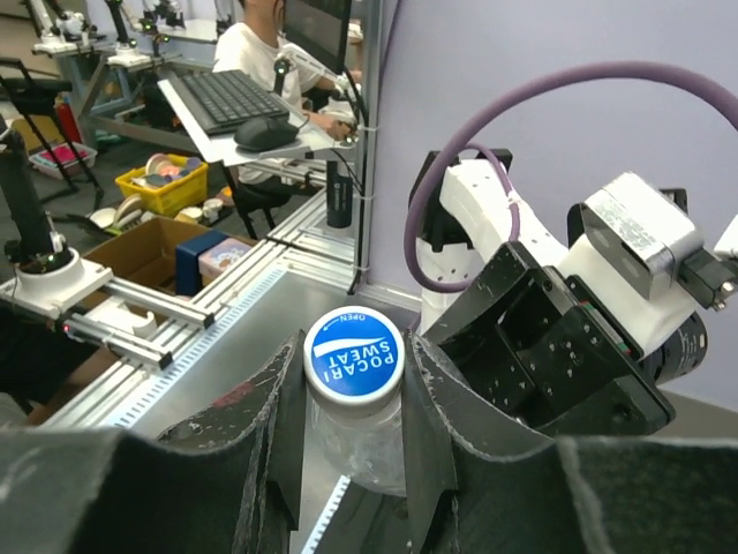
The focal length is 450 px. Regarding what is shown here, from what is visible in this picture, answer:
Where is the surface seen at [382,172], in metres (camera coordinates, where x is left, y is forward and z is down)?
(-0.026, 0.873, -0.209)

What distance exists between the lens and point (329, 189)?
3.816 ft

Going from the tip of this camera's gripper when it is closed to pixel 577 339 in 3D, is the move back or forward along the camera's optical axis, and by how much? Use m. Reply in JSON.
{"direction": "forward", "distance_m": 0.059}

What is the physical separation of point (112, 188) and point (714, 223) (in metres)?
3.31

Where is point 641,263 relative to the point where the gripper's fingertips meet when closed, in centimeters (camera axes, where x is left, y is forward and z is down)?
(-10.8, 2.2, -2.7)

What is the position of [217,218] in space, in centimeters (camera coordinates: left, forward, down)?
(96.3, 286.8, -39.5)

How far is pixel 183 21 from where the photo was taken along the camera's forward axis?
10.984 ft

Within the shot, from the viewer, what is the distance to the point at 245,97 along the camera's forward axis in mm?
811

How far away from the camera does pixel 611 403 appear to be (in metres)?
0.18

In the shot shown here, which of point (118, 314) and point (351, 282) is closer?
point (118, 314)

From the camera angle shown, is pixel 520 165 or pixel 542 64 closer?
pixel 542 64

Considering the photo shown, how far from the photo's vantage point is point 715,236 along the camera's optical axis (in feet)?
2.27

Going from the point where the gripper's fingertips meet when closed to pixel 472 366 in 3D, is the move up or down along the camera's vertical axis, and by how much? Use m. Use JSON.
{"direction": "down", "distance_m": 0.031}

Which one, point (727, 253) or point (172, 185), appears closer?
point (727, 253)

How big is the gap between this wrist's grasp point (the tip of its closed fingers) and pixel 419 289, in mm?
843

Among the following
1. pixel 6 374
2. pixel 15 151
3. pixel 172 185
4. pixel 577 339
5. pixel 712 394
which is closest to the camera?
pixel 577 339

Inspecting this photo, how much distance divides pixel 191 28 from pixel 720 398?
3.82 meters

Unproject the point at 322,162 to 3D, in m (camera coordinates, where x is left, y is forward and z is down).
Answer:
(0.153, 1.487, -0.390)

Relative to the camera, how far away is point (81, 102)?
3187 mm

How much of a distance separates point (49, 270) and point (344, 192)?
65.2 cm

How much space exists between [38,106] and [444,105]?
10.108ft

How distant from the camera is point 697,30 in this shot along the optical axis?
0.58 m

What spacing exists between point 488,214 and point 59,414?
74.7 centimetres

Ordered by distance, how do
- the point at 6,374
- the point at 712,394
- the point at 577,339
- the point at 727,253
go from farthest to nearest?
1. the point at 6,374
2. the point at 712,394
3. the point at 577,339
4. the point at 727,253

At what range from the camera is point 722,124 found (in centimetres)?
61.8

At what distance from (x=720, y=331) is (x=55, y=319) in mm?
1213

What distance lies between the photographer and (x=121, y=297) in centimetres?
95.4
